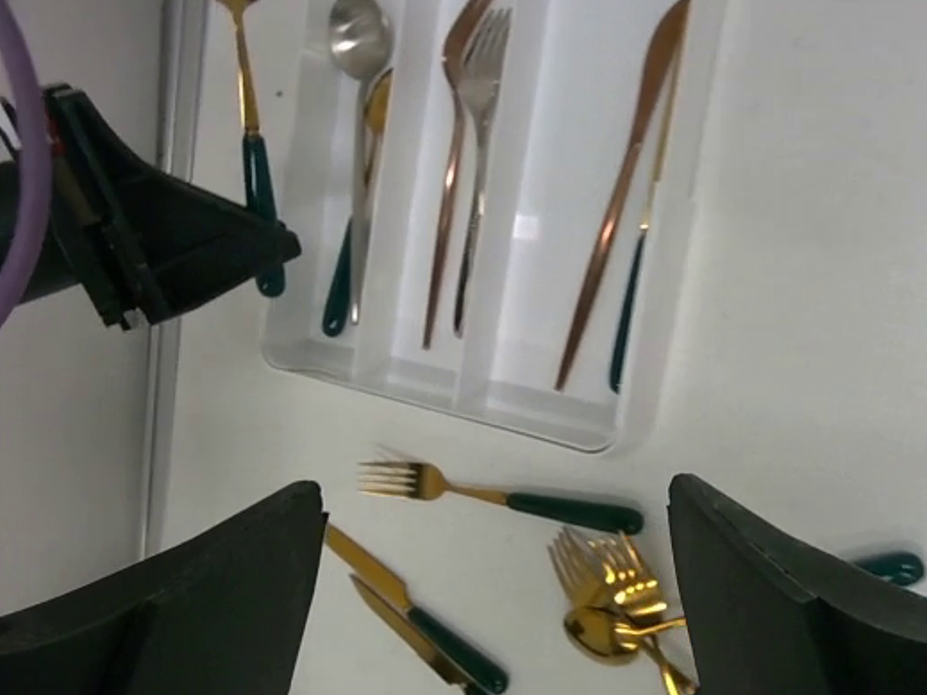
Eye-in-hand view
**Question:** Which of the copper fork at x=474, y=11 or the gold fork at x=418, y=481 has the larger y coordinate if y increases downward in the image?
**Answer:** the gold fork

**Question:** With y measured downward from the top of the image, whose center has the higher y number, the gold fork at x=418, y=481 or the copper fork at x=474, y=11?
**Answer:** the gold fork

